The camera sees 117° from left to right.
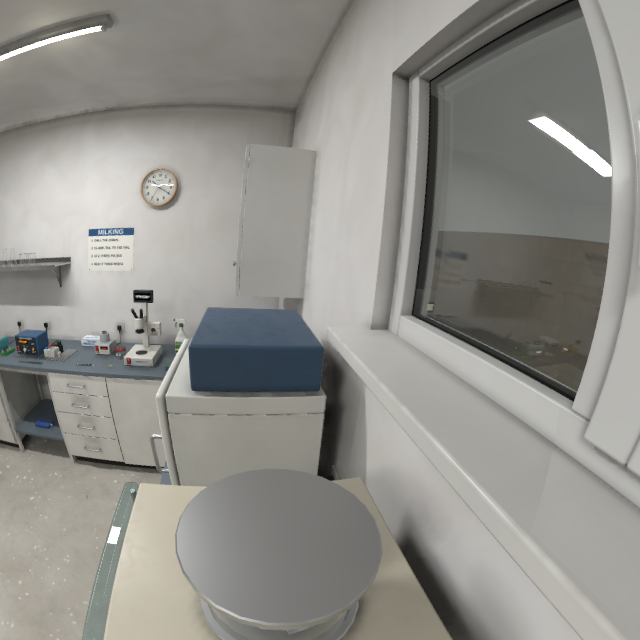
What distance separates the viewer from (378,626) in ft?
0.752

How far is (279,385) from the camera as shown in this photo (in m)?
0.733

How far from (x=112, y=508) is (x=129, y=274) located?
1743mm

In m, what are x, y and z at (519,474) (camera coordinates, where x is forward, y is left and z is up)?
(0.238, -0.197, -0.152)

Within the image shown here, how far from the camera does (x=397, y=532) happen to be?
1.732 ft

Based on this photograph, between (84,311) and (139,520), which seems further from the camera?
(84,311)

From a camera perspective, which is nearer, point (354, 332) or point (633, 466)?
point (633, 466)

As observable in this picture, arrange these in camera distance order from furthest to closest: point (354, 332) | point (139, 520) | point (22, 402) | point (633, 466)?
point (22, 402), point (354, 332), point (139, 520), point (633, 466)

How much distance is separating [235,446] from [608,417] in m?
0.756

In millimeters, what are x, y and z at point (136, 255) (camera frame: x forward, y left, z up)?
(2100, 1422, 500)

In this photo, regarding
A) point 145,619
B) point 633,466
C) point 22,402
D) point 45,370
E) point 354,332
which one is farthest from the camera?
point 22,402

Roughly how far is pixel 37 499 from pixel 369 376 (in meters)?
2.530

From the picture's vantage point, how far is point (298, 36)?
1092 millimetres

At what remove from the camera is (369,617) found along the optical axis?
0.243m

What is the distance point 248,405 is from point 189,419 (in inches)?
5.97

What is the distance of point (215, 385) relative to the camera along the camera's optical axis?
69.5cm

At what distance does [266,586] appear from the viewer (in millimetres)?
177

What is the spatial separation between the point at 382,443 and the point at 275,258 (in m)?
1.022

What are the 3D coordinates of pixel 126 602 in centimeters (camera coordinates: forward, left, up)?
(20.5, 22.6, -32.9)

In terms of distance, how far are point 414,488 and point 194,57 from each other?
6.993ft

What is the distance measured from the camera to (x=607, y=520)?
151 millimetres

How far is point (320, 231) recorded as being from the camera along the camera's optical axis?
1.222 m
